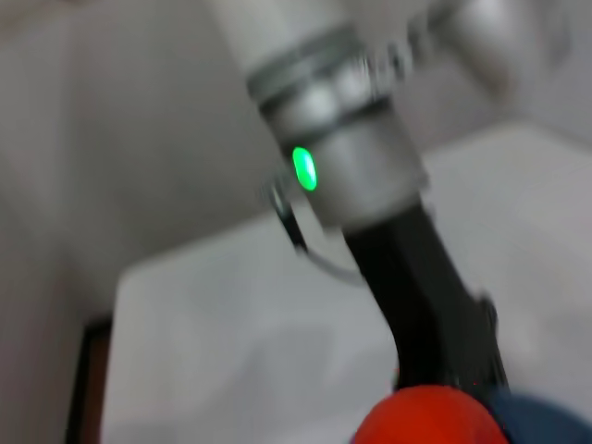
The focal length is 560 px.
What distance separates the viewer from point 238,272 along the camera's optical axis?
0.674 metres

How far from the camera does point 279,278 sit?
2.082ft

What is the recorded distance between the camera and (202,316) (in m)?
0.623

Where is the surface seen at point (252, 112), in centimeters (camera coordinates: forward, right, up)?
(122.3, -10.8, 24.2)

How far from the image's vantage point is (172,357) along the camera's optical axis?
58.1 centimetres

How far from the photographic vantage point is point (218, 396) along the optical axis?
51.0 centimetres

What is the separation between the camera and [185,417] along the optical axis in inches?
19.81

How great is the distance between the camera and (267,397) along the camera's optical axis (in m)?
0.489

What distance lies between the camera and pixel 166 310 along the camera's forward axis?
2.162ft

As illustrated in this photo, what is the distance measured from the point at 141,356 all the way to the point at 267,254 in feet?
0.611

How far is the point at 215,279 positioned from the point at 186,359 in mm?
127

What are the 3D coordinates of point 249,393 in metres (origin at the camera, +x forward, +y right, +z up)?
(0.500, -0.047, -0.151)

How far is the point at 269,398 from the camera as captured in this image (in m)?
0.487

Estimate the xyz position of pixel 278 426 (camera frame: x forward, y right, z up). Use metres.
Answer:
(0.457, -0.019, -0.165)

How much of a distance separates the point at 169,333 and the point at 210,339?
6.1 centimetres
